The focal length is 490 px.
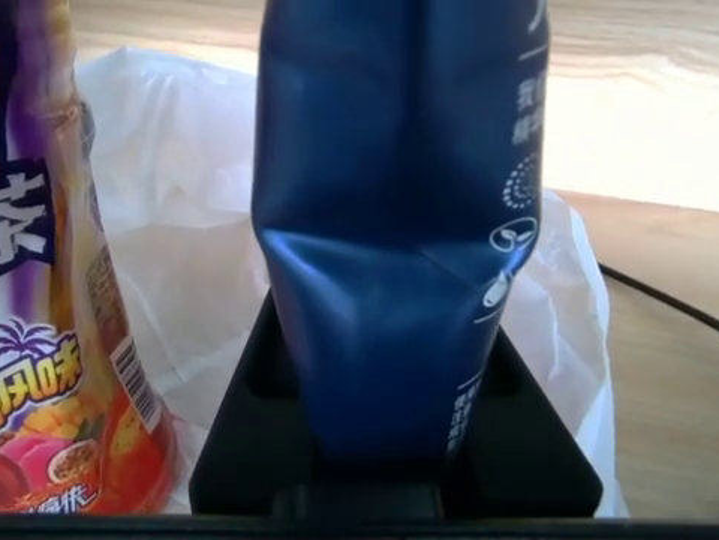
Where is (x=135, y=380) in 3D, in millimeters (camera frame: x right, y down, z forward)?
(-67, 33, 143)

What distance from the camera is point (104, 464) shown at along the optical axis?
0.134 m

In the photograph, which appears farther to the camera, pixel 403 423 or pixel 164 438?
pixel 164 438

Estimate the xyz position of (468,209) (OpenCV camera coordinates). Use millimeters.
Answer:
(11, -6, 52)

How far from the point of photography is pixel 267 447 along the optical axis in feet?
0.236

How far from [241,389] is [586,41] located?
35.9 centimetres

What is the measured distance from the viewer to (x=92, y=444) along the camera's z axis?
128 mm

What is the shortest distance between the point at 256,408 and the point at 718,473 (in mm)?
209

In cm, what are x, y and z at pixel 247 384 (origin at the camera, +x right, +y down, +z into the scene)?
(-1.8, 1.9, 8.0)

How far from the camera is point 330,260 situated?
0.053m

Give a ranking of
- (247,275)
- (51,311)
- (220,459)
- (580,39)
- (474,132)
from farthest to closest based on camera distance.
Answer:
(580,39) → (247,275) → (51,311) → (220,459) → (474,132)

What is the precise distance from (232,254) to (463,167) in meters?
0.213

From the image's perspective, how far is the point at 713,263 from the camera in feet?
1.075

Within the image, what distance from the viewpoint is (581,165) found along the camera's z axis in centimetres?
38.9

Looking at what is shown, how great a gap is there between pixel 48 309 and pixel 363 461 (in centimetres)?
7.9

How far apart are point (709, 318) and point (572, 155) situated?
0.520 feet

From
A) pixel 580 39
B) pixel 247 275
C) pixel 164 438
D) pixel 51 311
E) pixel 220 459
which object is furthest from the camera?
pixel 580 39

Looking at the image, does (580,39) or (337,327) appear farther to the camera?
(580,39)

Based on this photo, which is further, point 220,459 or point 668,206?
point 668,206

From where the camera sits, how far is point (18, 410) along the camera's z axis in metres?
0.112

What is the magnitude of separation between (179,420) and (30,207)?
0.123 metres

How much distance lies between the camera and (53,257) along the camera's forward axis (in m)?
0.100

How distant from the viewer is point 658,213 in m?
0.378
